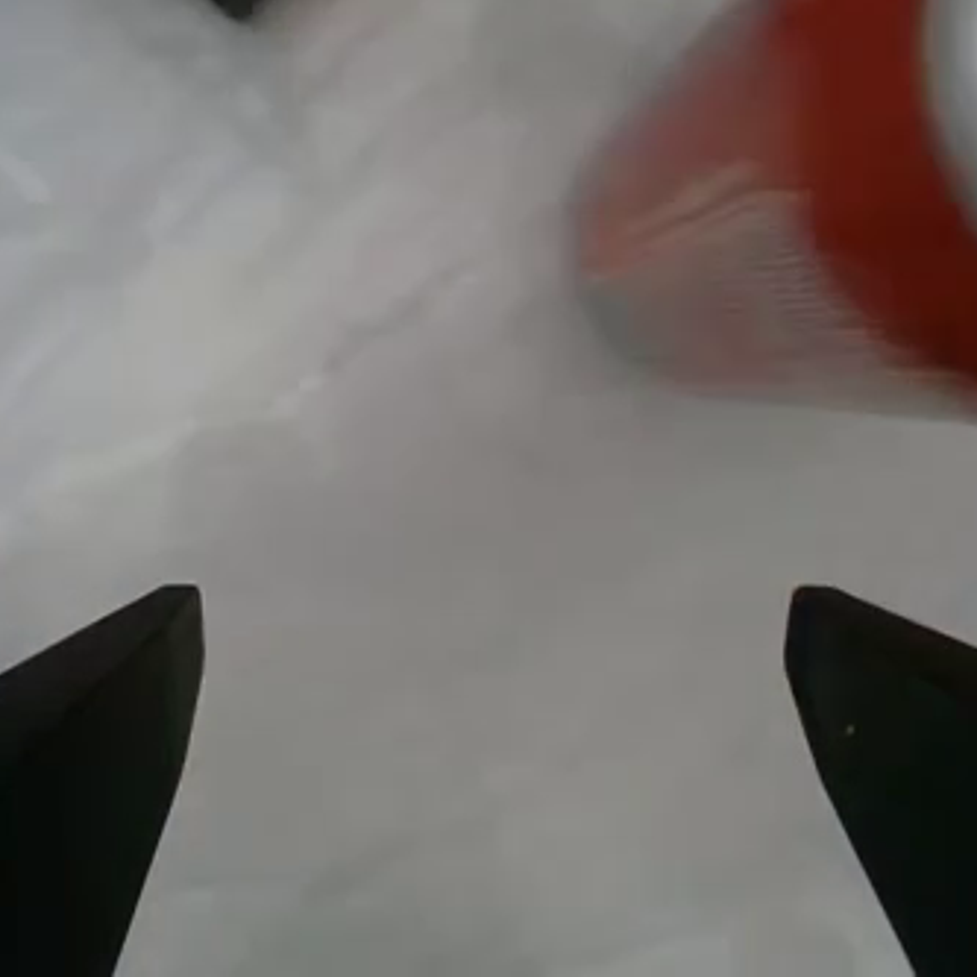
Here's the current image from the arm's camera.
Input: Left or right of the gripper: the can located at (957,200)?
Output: right
